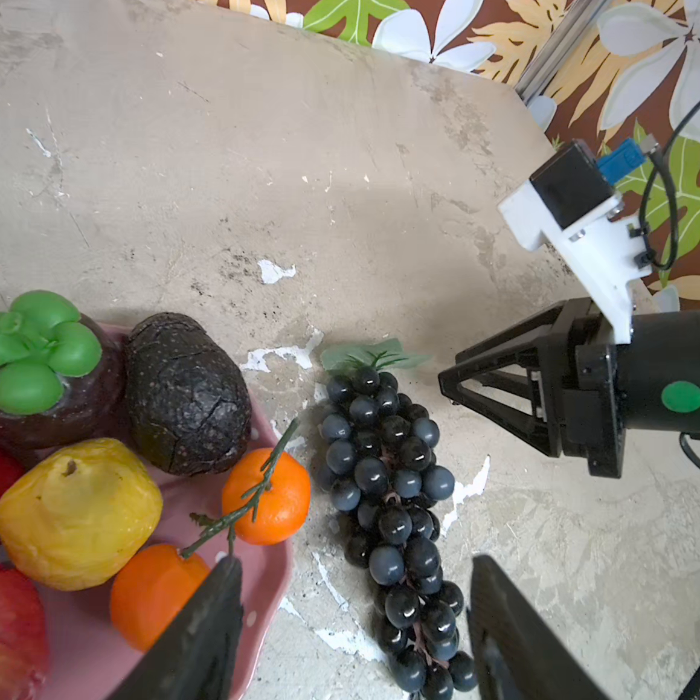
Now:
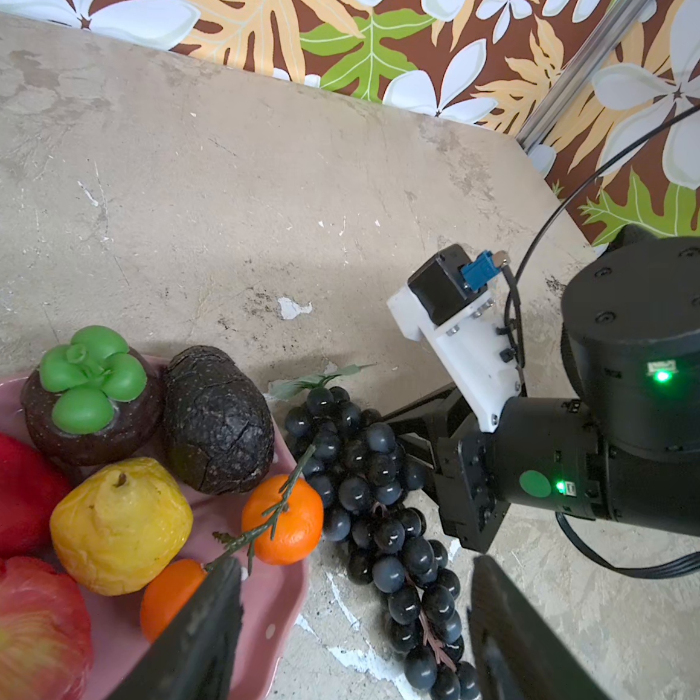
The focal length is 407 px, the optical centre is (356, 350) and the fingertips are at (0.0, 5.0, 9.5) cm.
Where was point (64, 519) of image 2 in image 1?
[10, 511]
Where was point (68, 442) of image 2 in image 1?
[11, 424]
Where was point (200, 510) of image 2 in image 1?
[171, 491]
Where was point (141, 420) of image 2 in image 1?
[98, 397]
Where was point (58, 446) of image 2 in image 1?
[0, 428]
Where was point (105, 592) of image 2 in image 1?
[64, 588]
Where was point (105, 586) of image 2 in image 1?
[63, 582]
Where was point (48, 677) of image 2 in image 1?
out of view
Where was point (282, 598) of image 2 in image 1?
[264, 581]
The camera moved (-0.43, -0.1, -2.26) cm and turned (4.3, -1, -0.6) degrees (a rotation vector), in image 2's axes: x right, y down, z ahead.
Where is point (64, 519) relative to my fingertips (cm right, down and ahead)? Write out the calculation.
In image 1: (10, 511)
Lens distortion: small
Corrected for the turn = (10, 511) rotated by (-4.3, 1, 0.6) degrees = (9, 541)
Parallax in x = 9 - 64 = -55 px
Pixels from centre = 9 - 356 = -347 px
Depth = (focal length * move right - pixels from centre * move ahead) / parallax = (407 * (-0.43) - (-347) * (-2.26)) / (-55) = (-175.01 - 784.22) / (-55) = -959.23 / (-55) = 17.4 cm
Right of the camera: about -12.5 cm
Down from the camera: about 6.8 cm
From the fingertips = (right, down, depth) - fingertips = (-12.5, 6.8, 17.4) - (0.0, 5.0, 9.5) = (-12.5, 1.8, 7.9) cm
Between the fingers? no
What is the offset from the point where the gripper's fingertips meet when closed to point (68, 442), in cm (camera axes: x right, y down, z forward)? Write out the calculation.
In image 1: (11, 424)
Lens distortion: small
Corrected for the turn = (11, 424) rotated by (-4.3, 1, 0.6) degrees = (17, 451)
Parallax in x = 17 - 68 = -51 px
Pixels from centre = 17 - 356 = -339 px
Depth = (focal length * move right - pixels from centre * move ahead) / parallax = (407 * (-0.43) - (-339) * (-2.26)) / (-51) = (-175.01 - 766.14) / (-51) = -941.15 / (-51) = 18.5 cm
Right of the camera: about -13.1 cm
Down from the camera: about 3.9 cm
From the fingertips = (right, down, depth) - fingertips = (-13.1, 3.9, 18.5) - (0.0, 5.0, 9.5) = (-13.1, -1.1, 9.0) cm
Between the fingers? no
